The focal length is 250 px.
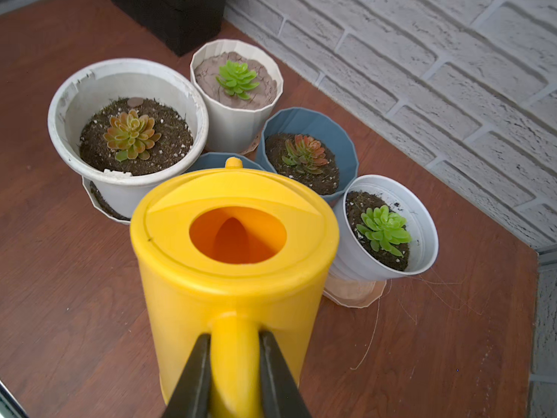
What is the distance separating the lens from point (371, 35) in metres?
0.540

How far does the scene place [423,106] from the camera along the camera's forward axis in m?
0.582

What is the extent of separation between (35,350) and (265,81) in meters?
0.462

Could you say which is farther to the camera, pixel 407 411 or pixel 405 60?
pixel 405 60

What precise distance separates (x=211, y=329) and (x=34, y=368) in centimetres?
33.8

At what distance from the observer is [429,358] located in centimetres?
43.7

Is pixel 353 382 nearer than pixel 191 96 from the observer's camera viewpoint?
No

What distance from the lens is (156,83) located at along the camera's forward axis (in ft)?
1.023

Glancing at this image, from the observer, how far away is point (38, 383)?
244 mm

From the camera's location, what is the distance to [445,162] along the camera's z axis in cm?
62.9

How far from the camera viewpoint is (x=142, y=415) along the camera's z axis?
0.271 meters

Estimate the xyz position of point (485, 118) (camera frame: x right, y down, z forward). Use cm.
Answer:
(37.9, -15.9, 54.5)

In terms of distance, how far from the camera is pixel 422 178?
0.606 metres

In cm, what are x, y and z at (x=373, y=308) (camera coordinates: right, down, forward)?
(14.6, 14.8, 43.8)

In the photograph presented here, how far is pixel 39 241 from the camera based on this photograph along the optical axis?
295 mm

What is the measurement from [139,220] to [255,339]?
59mm

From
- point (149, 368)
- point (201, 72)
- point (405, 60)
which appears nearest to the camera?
point (149, 368)

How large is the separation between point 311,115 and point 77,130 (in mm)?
315

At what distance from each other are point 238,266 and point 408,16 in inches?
23.41

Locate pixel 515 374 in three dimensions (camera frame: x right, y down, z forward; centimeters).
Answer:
(36.8, 24.5, 47.6)

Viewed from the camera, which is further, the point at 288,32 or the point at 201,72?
the point at 288,32

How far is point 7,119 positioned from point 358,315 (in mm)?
636

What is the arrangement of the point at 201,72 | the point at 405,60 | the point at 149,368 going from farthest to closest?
the point at 405,60 → the point at 201,72 → the point at 149,368
